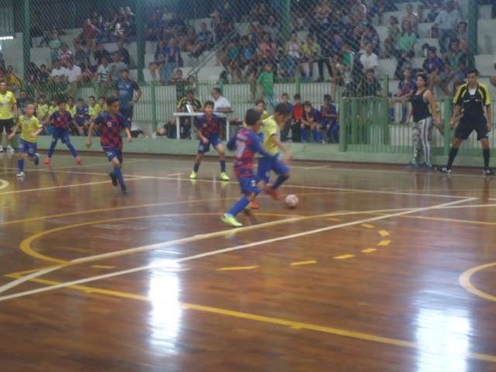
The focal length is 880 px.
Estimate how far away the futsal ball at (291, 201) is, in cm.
1320.3
